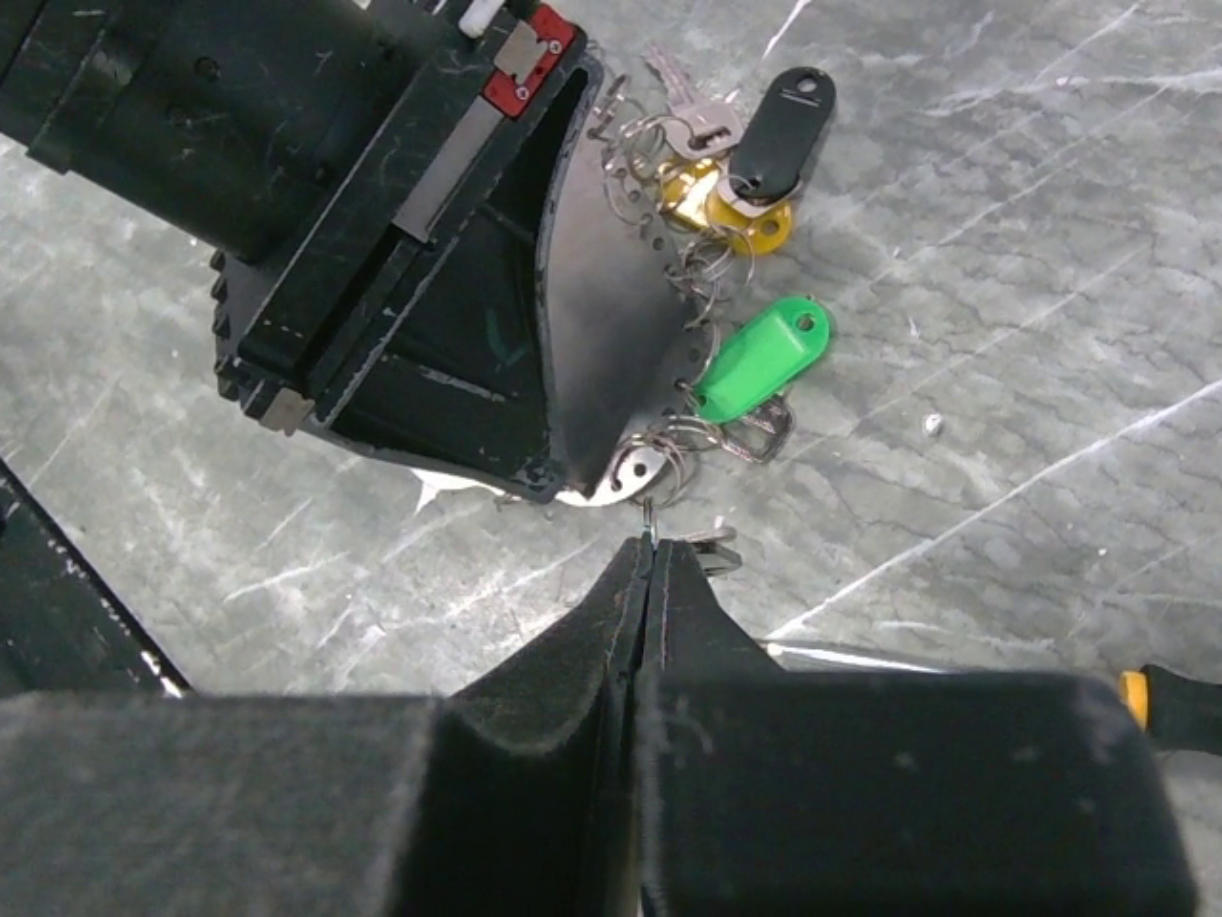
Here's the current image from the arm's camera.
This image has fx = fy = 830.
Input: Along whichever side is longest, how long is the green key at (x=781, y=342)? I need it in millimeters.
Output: 48 mm.
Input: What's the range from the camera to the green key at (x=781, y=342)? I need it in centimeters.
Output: 24.4 cm.
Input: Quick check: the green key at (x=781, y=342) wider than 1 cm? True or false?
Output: True.
